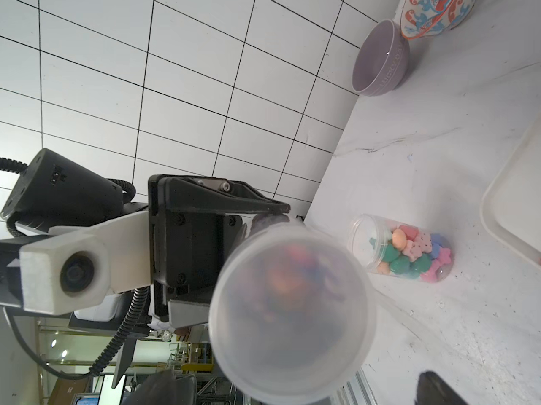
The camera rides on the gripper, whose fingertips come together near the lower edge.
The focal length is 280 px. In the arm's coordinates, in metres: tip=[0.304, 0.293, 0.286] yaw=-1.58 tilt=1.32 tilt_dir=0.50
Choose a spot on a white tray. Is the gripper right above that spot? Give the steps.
White tray: at (534, 186)
Going straight down, the gripper lands at: (296, 387)
Gap right in the picture ~ 0.011 m
Gap up in the picture ~ 0.173 m
Picture right, in the arm's axes = (cos(yaw), sin(yaw)) = (cos(-1.58), sin(-1.58)) = (-0.009, -1.000)
Picture up, in the arm's axes = (-sin(yaw), cos(yaw)) = (1.000, -0.009)
Move = gap right * picture right + gap up * picture up = 0.011 * (-0.009, -1.000) + 0.173 * (1.000, -0.009) = (0.173, -0.013) m
New position = tip + move = (0.304, 0.293) + (0.173, -0.013) = (0.477, 0.280) m
Length of the move = sqrt(0.173**2 + (-0.013)**2) = 0.173 m
Lined up (within 0.02 m)? 0.173 >= 0.02, so no
